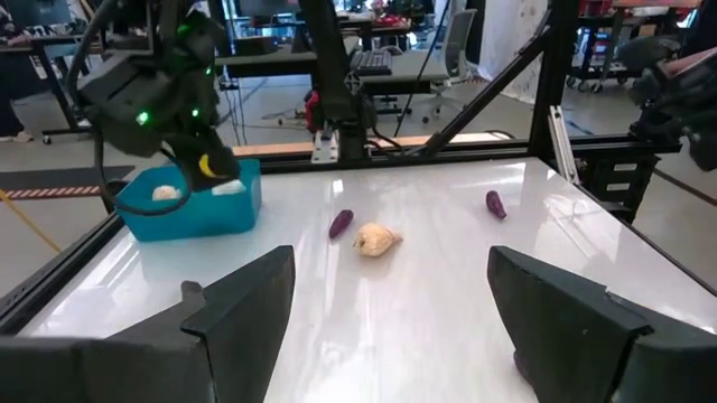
In the gripper's forward direction, the gap from the tips to the garlic bulb @ (374, 241) measures 30.5cm.
